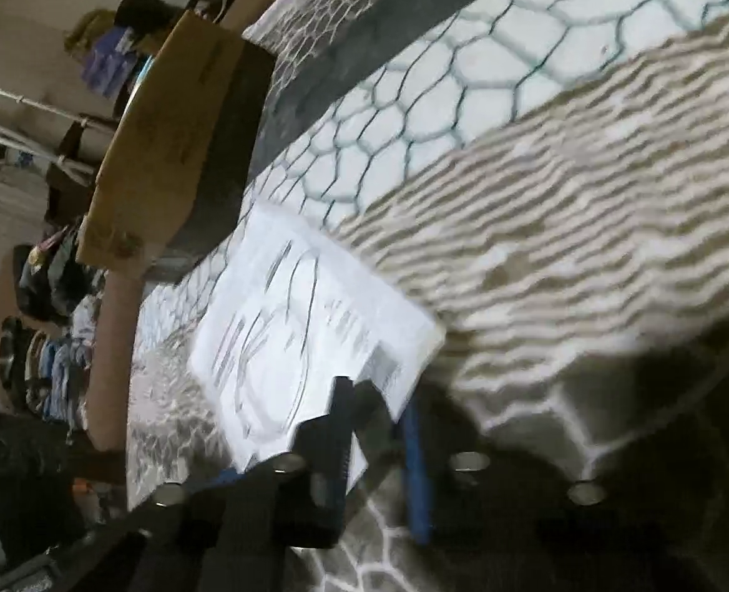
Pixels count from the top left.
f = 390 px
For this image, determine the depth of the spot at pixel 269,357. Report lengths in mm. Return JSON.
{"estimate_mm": 188}
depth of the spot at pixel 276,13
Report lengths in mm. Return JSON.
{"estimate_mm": 453}
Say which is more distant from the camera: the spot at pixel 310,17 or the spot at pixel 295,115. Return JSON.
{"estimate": "spot at pixel 310,17"}
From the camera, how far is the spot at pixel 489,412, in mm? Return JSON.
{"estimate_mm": 102}
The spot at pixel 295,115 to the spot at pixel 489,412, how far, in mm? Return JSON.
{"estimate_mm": 242}
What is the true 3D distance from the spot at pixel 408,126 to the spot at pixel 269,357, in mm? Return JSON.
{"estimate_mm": 129}
